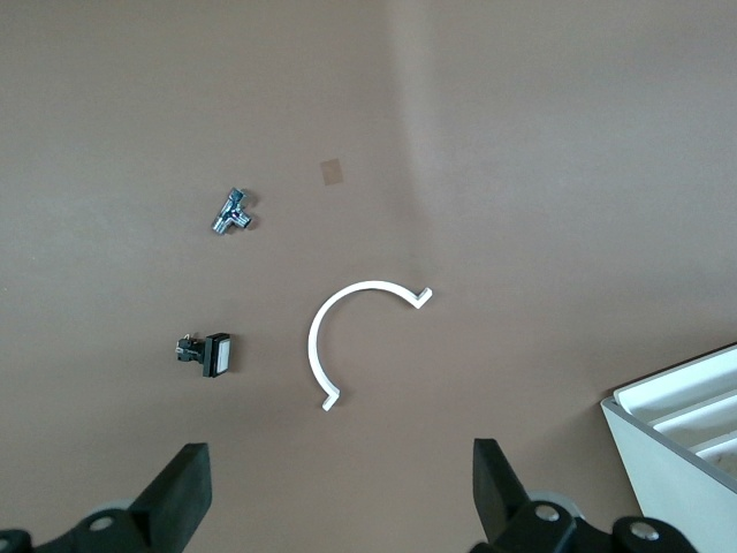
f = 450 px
What's the distance to the surface at (485,452) from the camera position? Report lengths in centimetres. Format: JSON
Answer:
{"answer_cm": 13.8}
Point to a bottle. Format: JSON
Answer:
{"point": null}
Is the metal fitting near (234,211) more than 38 centimetres from where the picture was taken? Format: JSON
Answer:
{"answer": true}
Between the surface at (156,345) and the surface at (720,242), how far is it? Report lengths in centimetres. Format: JSON
Answer:
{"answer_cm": 73.3}
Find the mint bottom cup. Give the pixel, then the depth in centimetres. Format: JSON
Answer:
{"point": null, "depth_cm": null}
